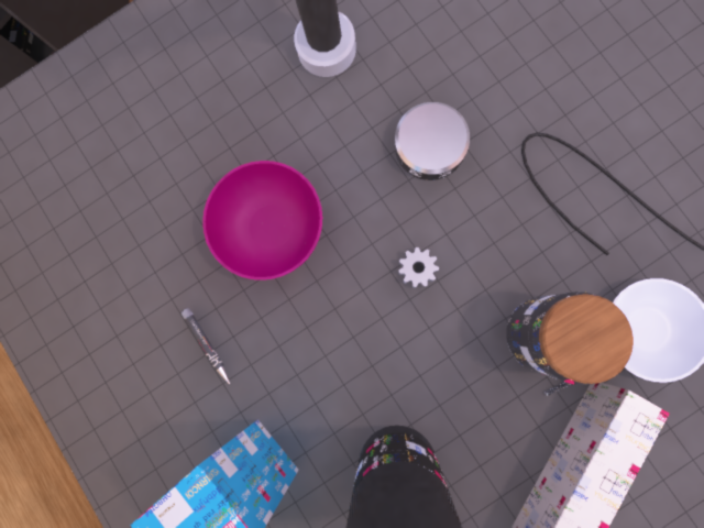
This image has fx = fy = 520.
> What's the range from the camera to the can near (x=431, y=141)?
59.4 cm
> Could you figure out which of the box near (x=228, y=486) and the point at (x=469, y=327) is farther away?
The point at (x=469, y=327)
> How far is the marker near (x=205, y=343) from where the picture was taken?
61.0 cm
> What's the depth of the bowl near (x=663, y=329) in this frame?
58.6 cm
> Which one is farther, camera-wise: the point at (x=547, y=200) or the point at (x=572, y=315)?
The point at (x=547, y=200)
> Which is at less depth: the point at (x=650, y=369) or the point at (x=557, y=524)?
The point at (x=557, y=524)
